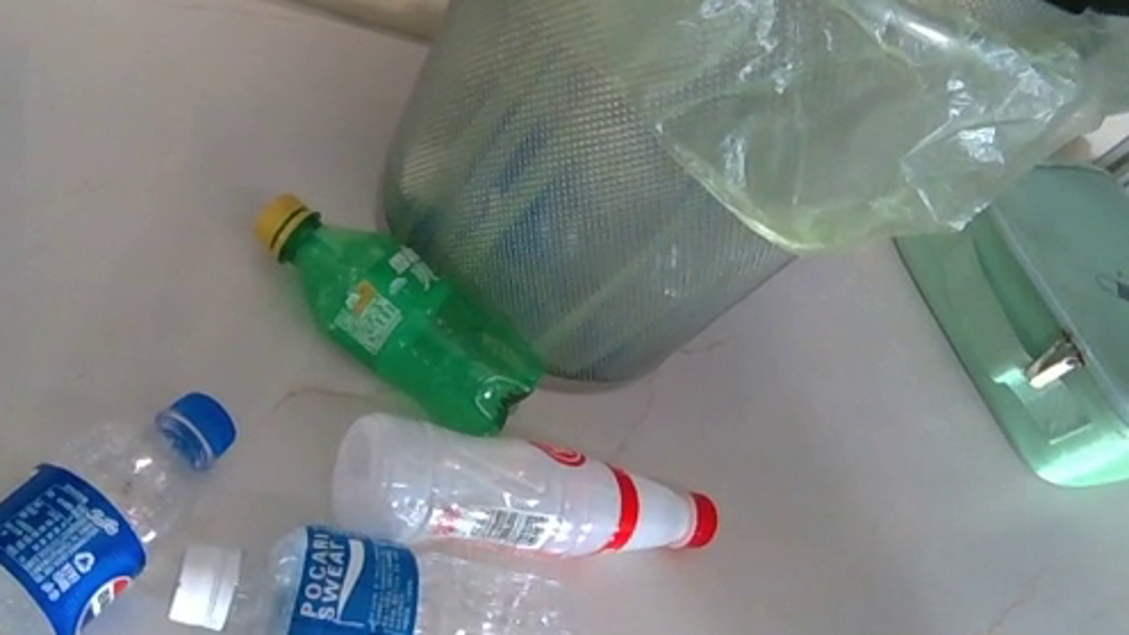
Splitting the picture with one vertical line so the blue-capped bottle at (51, 556) and the white-capped bottle at (415, 481) land on different sides, which side gets the blue-capped bottle at (51, 556): right or left? Format: JSON
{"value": "left"}
A person stands opposite the camera, facing it. Is 'reach right from the blue-capped bottle at (51, 556)' the right advice for getting the white-capped bottle at (415, 481)? Format: JSON
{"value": "no"}
Would recording the width of the blue cap at (196, 424) in place of the width of the white-capped bottle at (415, 481) underestimate or overestimate the true width of the white-capped bottle at (415, 481)? Format: JSON
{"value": "underestimate"}
Where should a highlight box go to cover the blue cap at (196, 424), left or right? Format: JSON
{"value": "left"}
Which would you need a smaller bag to carry, the blue cap at (196, 424) or the white-capped bottle at (415, 481)? Format: JSON
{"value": "the blue cap"}
